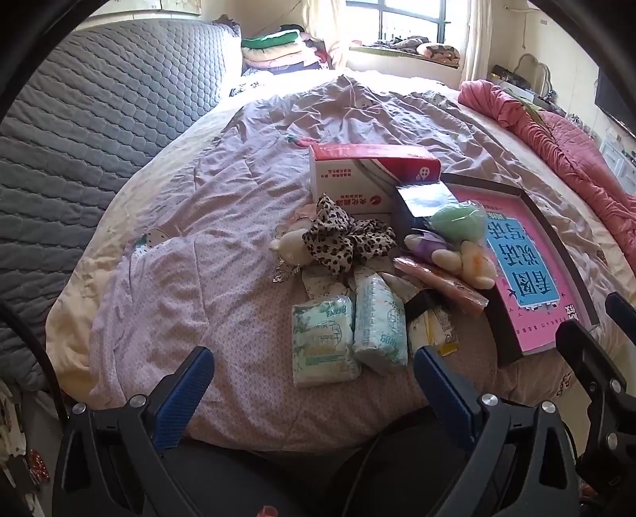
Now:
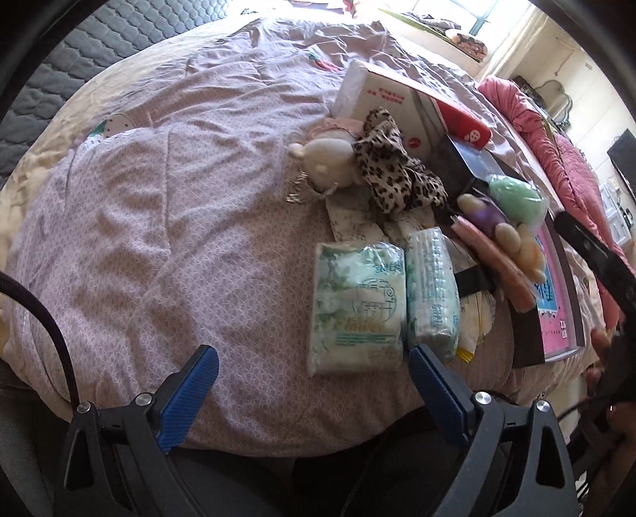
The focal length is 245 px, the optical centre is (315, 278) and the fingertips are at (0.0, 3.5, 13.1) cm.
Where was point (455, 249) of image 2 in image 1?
[400, 283]
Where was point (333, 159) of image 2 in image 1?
[294, 247]
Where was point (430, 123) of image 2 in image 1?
[380, 179]
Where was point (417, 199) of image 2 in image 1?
[362, 256]
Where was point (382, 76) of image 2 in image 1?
[327, 159]
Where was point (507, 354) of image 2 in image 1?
[489, 355]
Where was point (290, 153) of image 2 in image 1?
[271, 248]
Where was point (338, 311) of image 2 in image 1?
[305, 344]
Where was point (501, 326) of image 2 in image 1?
[475, 333]
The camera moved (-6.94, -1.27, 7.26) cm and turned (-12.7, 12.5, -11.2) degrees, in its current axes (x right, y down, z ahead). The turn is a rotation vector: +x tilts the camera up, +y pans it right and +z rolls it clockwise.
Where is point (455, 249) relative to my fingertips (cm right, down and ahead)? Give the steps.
Match in image 1: (400, 283)
Lens distortion: too large to triangulate
Estimated depth ~ 16.3 cm
Right of the camera ~ 10.6 cm
Down from the camera ~ -2.2 cm
From the fingertips = (right, down, depth) - fingertips = (10.6, -2.2, 16.3) - (0.0, 3.5, 13.1) = (10.6, -5.7, 3.2) cm
Between the fingers? no
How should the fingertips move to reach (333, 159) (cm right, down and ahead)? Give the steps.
Match in image 1: (294, 247)
Lens distortion: small
Corrected for the turn = (294, 247) rotated by (12.7, -12.5, 11.2) degrees = (248, 177)
Parallax in x = 248 - 333 = -85 px
Pixels from centre = 248 - 315 = -67 px
Depth = (focal length * move right - pixels from centre * move ahead) / parallax = (245 * (-6.94) - (-67) * 7.26) / (-85) = (-1700.3 - (-486.42)) / (-85) = -1213.88 / (-85) = 14.3 cm
Right of the camera ~ 1.1 cm
Down from the camera ~ -7.7 cm
From the fingertips = (right, down, depth) - fingertips = (1.1, -7.7, 14.3) - (0.0, 3.5, 13.1) = (1.1, -11.2, 1.2) cm
Between the fingers? no
